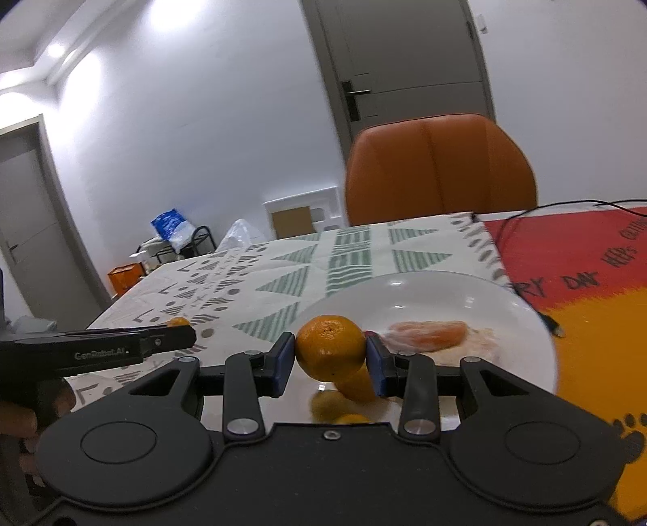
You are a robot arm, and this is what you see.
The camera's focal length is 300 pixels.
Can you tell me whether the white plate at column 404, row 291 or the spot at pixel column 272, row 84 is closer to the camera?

white plate at column 404, row 291

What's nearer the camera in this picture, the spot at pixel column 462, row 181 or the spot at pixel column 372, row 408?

spot at pixel column 372, row 408

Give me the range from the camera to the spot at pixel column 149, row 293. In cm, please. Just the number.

49.8

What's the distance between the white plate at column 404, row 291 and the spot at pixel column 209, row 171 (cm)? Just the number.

180.7

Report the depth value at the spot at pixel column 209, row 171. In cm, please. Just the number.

173.7

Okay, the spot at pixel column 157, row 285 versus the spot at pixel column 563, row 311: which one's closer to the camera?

spot at pixel column 563, row 311

